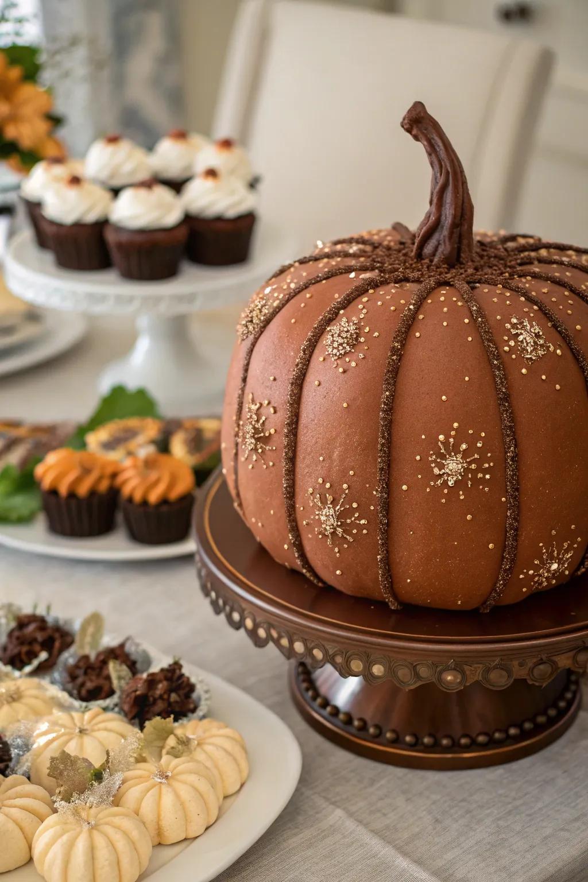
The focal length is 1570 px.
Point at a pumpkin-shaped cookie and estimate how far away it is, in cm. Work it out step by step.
Position in the image: (172, 797)
Edges: (118, 790), (220, 805)
Apparent size = √((220 - 118)² + (805 - 790)²) = 103 px
Physical size ≈ 5.4 cm
Depth = focal length × physical size / apparent size = 1570 × 5.4 / 103 = 82.3 cm
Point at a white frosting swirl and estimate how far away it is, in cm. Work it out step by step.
Position in the image: (146, 208)
Edges: (110, 210), (182, 207)
Apparent size = √((182 - 110)² + (210 - 207)²) = 72 px
Physical size ≈ 5.7 cm
Depth = focal length × physical size / apparent size = 1570 × 5.7 / 72 = 124.3 cm
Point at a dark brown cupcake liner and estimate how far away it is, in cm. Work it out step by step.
Position in the image: (146, 250)
Edges: (109, 250), (182, 251)
Apparent size = √((182 - 109)² + (251 - 250)²) = 73 px
Physical size ≈ 5.8 cm
Depth = focal length × physical size / apparent size = 1570 × 5.8 / 73 = 124.7 cm
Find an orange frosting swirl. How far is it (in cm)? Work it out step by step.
Position in the image: (76, 473)
Edges: (34, 471), (115, 474)
Apparent size = √((115 - 34)² + (474 - 471)²) = 81 px
Physical size ≈ 5.6 cm
Depth = focal length × physical size / apparent size = 1570 × 5.6 / 81 = 108.5 cm
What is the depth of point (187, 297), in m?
1.222
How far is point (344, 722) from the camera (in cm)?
91.9
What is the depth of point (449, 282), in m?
0.858
